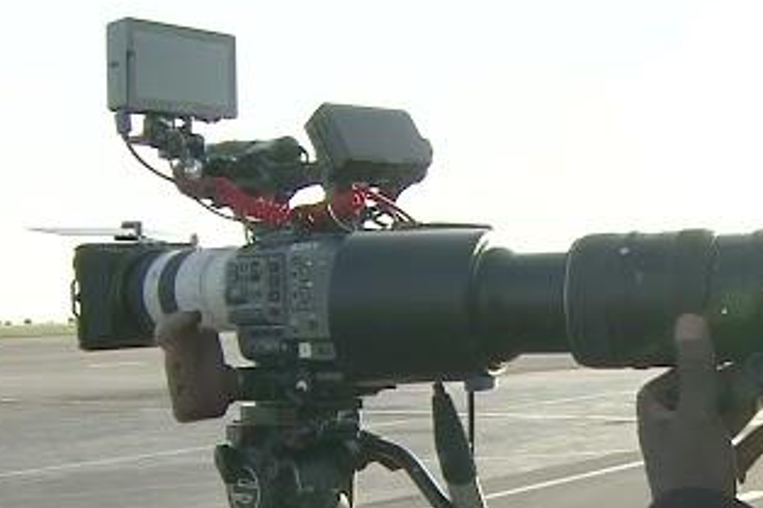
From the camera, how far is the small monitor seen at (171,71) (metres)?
1.99m
